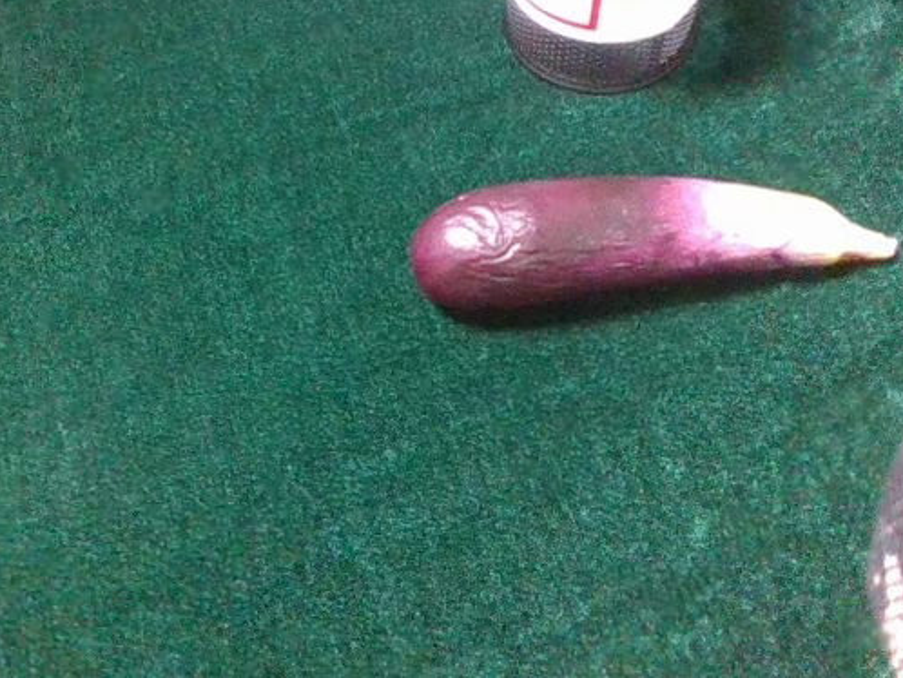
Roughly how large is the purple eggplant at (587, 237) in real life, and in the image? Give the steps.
Physical span ≈ 15.3 cm
Endpoints: (412, 261), (829, 206)
Span in pixels = √((829 − 412)² + (261 − 206)²) = 421 px
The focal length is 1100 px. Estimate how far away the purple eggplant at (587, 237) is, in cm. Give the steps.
Depth = focal length × physical span / span in pixels = 1100 × 15.3 / 421 = 40.0 cm
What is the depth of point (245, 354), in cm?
40.3
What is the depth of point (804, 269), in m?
0.407
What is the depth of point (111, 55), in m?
0.485
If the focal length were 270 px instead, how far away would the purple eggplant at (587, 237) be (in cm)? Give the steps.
Depth = focal length × physical span / span in pixels = 270 × 15.3 / 421 = 9.8 cm
